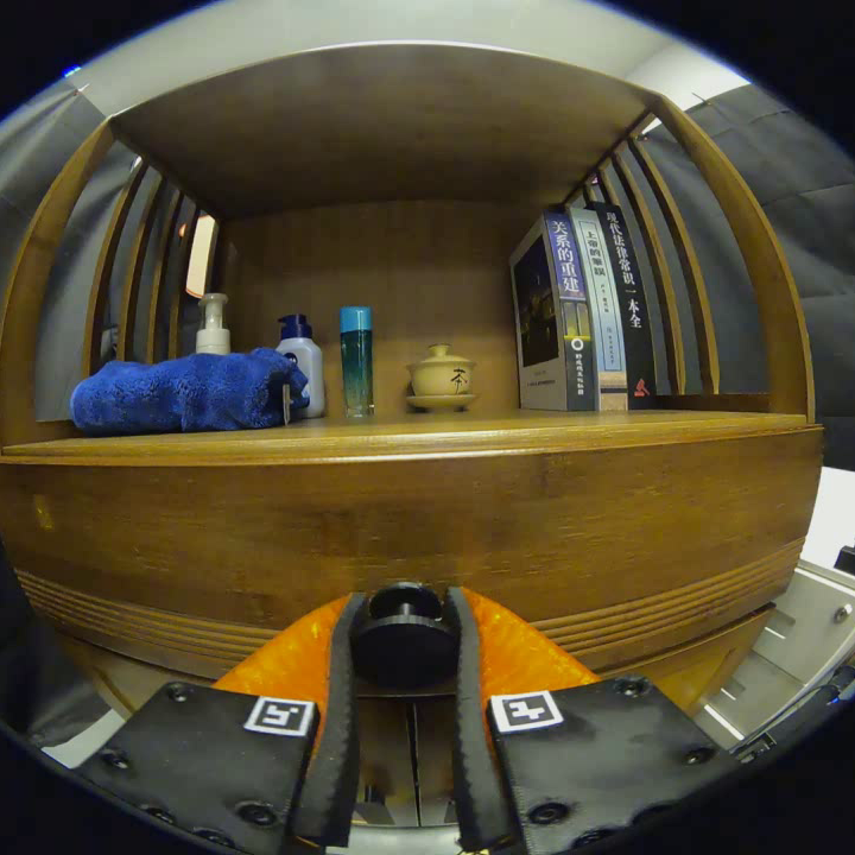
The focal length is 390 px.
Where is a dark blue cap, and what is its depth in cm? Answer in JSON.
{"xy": [293, 324], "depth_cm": 44.5}
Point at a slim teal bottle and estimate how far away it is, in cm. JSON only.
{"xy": [356, 312], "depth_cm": 43.3}
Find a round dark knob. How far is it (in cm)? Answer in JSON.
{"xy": [404, 643], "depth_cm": 10.6}
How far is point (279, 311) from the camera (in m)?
0.516
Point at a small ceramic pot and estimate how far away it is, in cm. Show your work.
Location: (441, 372)
Endpoints: (409, 370), (473, 368)
Apparent span = √((473 - 409)² + (370 - 368)²) = 64 px
Physical span ≈ 7.5 cm
Depth = focal length · physical span / apparent span = 390 · 7.5 / 64 = 45.7 cm
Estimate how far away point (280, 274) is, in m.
0.507
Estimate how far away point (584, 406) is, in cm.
35.6
